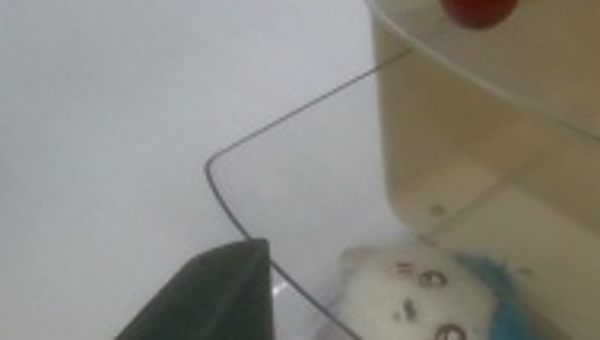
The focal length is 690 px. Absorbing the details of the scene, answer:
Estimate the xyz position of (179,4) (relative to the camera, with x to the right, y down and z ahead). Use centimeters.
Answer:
(-7.2, -10.2, 46.2)

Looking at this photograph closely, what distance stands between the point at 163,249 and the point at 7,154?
0.372 ft

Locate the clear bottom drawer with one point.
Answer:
[274, 182]

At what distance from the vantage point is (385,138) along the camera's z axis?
0.239m

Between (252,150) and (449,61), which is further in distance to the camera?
(252,150)

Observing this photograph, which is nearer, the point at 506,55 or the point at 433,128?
the point at 506,55

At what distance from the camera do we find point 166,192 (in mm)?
326

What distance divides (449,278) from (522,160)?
10.5 cm

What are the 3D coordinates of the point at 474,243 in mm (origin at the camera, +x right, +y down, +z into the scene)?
(65, 27, 248)

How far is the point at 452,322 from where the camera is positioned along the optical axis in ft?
0.580

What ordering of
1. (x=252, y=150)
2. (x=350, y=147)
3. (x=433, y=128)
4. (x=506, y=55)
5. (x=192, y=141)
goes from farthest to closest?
1. (x=192, y=141)
2. (x=433, y=128)
3. (x=350, y=147)
4. (x=252, y=150)
5. (x=506, y=55)

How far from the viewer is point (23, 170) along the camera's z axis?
0.354m

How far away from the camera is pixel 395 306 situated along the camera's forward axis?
0.604 ft

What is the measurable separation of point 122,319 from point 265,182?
0.313ft

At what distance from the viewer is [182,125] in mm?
365

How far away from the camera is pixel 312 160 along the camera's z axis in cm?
22.7

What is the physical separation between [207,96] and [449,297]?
0.749ft

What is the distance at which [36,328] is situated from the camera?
27.6cm
